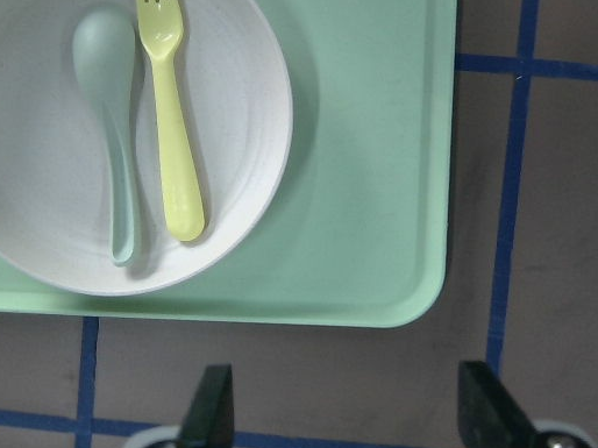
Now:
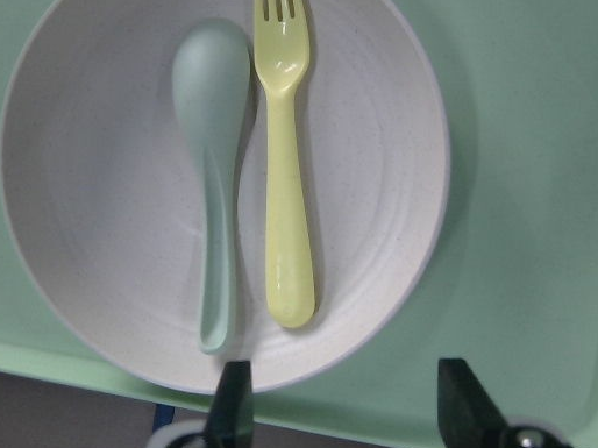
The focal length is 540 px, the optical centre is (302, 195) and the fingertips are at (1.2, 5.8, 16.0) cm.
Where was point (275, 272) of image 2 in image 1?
[170, 198]
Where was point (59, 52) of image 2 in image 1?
out of view
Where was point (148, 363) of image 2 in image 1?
[72, 279]
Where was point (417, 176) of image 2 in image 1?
[273, 116]
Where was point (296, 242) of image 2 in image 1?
[185, 173]
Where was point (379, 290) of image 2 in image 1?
[252, 204]
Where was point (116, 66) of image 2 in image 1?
[25, 45]
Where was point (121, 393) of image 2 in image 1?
[54, 312]
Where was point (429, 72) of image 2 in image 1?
[272, 36]
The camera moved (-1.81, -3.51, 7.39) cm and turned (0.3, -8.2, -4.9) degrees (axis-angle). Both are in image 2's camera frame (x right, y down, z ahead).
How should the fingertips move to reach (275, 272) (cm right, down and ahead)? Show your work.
In image 1: (170, 198)
Lens distortion: small
Corrected for the turn = (170, 198) rotated by (-0.3, 8.2, 4.9) degrees = (250, 193)
Parallax in y = 193 - 272 = -79 px
Pixels from centre = 193 - 195 = -2 px
Depth = (focal length * move down - pixels from centre * move ahead) / parallax = (540 * (-3.51) - (-2) * 7.39) / (-79) = (-1895.4 - (-14.78)) / (-79) = -1880.62 / (-79) = 23.8 cm
Right of the camera = (x - centre x) * depth / focal length = (275 - 302) * 23.8 / 540 = -1.2 cm
Down from the camera = (y - centre y) * depth / focal length = (272 - 195) * 23.8 / 540 = 3.4 cm
Offset = (right, down, depth) - fingertips = (-1.2, 3.4, 23.8) - (1.2, 5.8, 16.0) = (-2.4, -2.4, 7.8) cm
Between the fingers? no
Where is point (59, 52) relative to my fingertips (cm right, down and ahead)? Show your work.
In image 1: out of view, so can't triangulate
Depth by eye: about 24.4 cm
Right of the camera = (x - centre x) * depth / focal length = (59 - 302) * 24.4 / 540 = -11.0 cm
Down from the camera = (y - centre y) * depth / focal length = (52 - 195) * 24.4 / 540 = -6.5 cm
Offset = (right, down, depth) - fingertips = (-11.0, -6.5, 24.4) - (1.2, 5.8, 16.0) = (-12.2, -12.3, 8.4) cm
Between the fingers? no
